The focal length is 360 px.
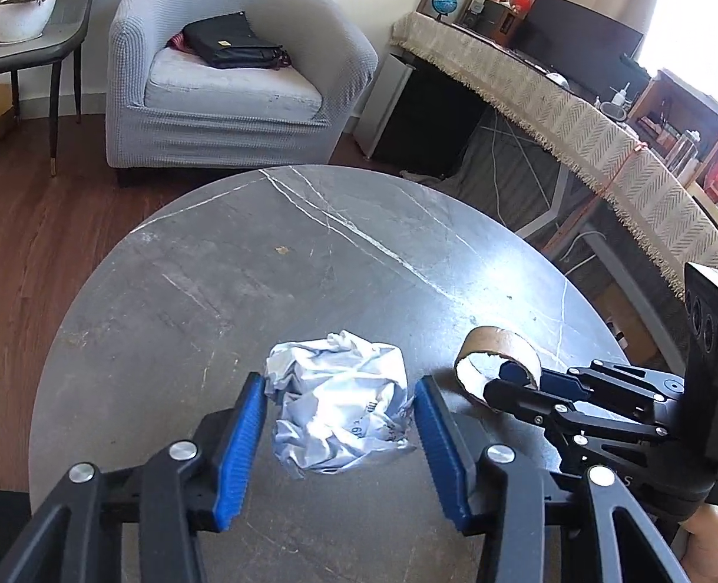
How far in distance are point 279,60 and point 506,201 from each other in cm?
108.3

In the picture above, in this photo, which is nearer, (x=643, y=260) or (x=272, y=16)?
(x=643, y=260)

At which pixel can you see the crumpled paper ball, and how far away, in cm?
(340, 407), 10.6 cm

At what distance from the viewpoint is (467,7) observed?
4.036ft

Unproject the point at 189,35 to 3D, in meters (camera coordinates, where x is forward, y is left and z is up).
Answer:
(0.838, 0.523, 0.813)

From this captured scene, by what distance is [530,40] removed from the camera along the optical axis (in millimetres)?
1194

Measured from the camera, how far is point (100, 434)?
0.369ft

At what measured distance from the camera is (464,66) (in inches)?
41.36

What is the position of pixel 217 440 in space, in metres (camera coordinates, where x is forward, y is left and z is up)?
(0.081, 0.035, -0.038)

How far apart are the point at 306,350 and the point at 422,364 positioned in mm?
105

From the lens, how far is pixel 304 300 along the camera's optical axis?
204mm

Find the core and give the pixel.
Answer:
(496, 357)

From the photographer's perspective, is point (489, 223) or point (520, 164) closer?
point (489, 223)

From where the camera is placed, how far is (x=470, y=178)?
63.85 inches

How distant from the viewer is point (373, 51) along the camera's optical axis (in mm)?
825

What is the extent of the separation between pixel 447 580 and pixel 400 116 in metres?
1.533

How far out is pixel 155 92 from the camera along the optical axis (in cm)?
66.9

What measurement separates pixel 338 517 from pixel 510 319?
8.02 inches

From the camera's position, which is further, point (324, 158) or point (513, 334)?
point (324, 158)
